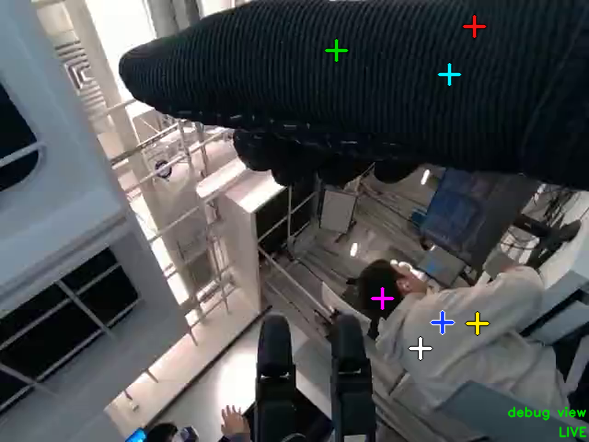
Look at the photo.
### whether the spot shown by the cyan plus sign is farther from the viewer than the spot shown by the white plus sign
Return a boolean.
false

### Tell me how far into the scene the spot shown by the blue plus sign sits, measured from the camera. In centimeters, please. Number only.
103

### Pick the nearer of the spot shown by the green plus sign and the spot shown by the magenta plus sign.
spot shown by the green plus sign

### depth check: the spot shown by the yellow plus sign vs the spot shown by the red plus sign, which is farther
spot shown by the yellow plus sign

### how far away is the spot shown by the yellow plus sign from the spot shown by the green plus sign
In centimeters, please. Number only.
110

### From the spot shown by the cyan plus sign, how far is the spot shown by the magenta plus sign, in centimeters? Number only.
123

